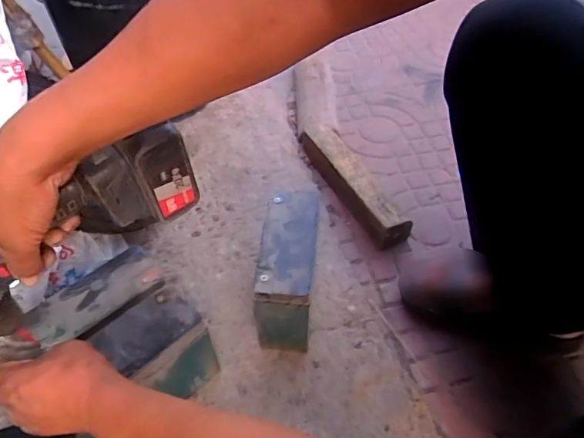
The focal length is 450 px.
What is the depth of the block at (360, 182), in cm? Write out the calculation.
Edge pixels: (305, 129), (402, 242)
Real size ≈ 30.0 cm
Size in pixels = √((402 − 305)² + (242 − 129)²) = 149 px
Depth = focal length × real size ÷ size in pixels = 450 × 30.0 ÷ 149 = 90.6 cm
